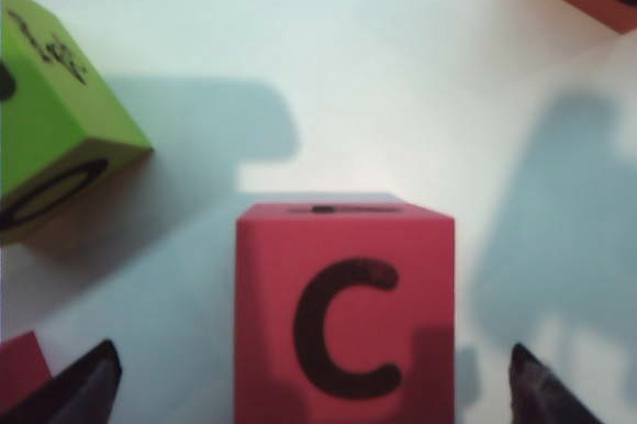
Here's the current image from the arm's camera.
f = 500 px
<question>Where along the depth axis is the lime-green umbrella block at [69, 135], counting from the camera?
1: 10.7 centimeters 2: 6.2 centimeters 3: 18.4 centimeters</question>
<answer>1: 10.7 centimeters</answer>
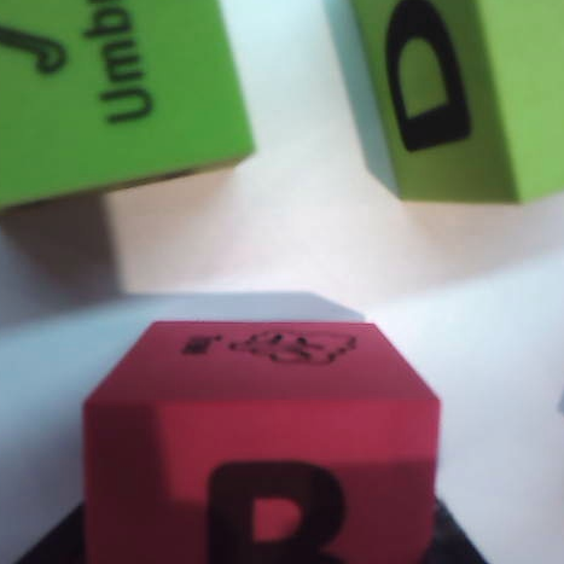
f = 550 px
<question>Where along the depth axis is the lime-green umbrella block at [67, 87], counting from the camera?
1: 3.6 centimeters 2: 1.0 centimeters 3: 1.9 centimeters 4: 6.8 centimeters</question>
<answer>4: 6.8 centimeters</answer>
